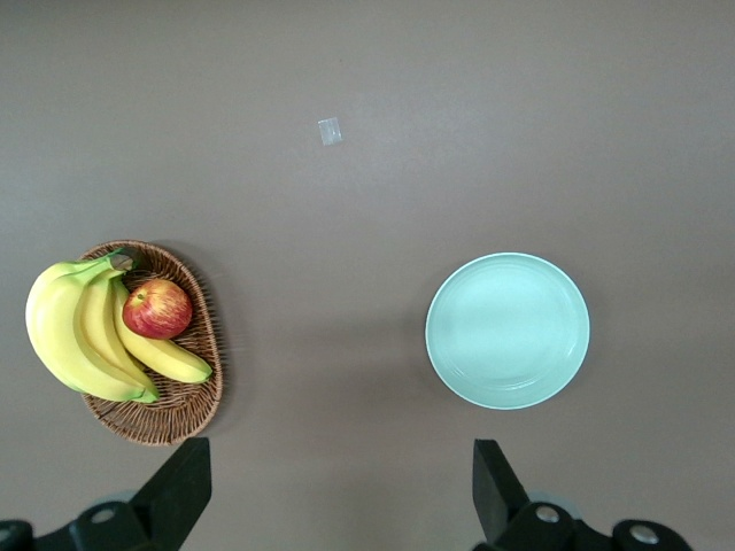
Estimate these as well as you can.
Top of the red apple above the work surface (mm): 78
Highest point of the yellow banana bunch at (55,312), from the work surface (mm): 113
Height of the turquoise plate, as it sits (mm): 20
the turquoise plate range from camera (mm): 562
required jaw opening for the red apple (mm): 71
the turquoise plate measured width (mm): 195
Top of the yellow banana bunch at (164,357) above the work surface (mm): 54
